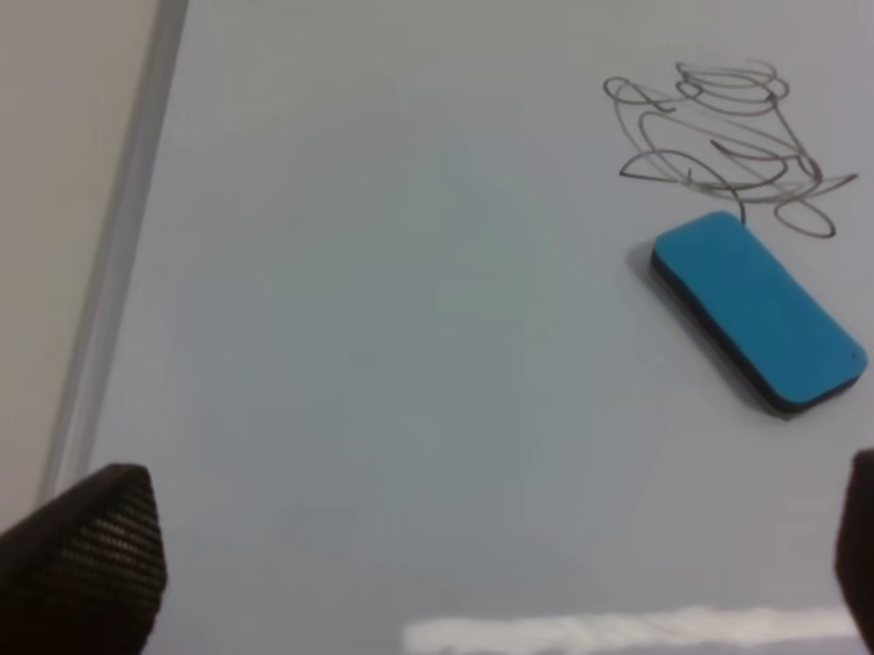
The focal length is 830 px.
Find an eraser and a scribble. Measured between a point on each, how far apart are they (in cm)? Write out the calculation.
Eraser: at (758, 310), depth: about 38.3 cm
Scribble: at (721, 143), depth: about 46.3 cm
Difference across the image: about 9.4 cm
Depth difference = 46.3 - 38.3 = 8.0 cm
Distance = sqrt(difference across the image^2 + depth difference^2) = sqrt(9.4^2 + 8.0^2) = 12.3 cm
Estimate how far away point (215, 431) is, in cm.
37.0
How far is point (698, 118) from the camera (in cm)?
47.5
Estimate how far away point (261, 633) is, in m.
0.31
